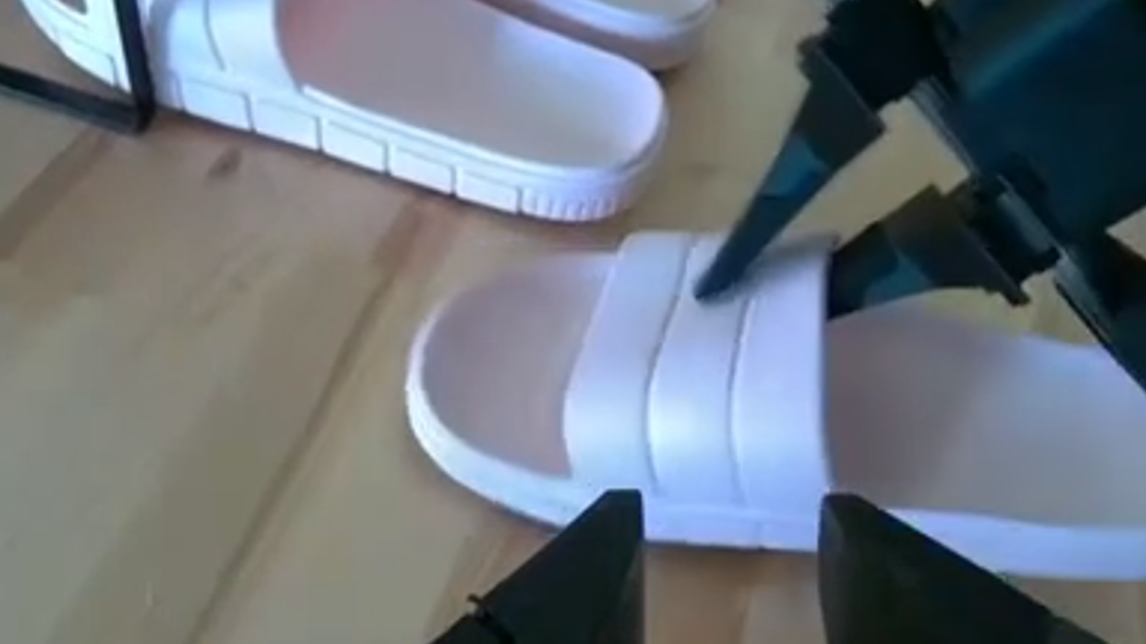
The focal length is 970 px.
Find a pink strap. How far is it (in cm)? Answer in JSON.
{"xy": [693, 395], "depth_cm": 26.9}
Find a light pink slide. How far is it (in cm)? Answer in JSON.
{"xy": [317, 46], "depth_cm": 33.6}
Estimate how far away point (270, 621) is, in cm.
26.1
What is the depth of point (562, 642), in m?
0.07
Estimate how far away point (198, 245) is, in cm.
32.1
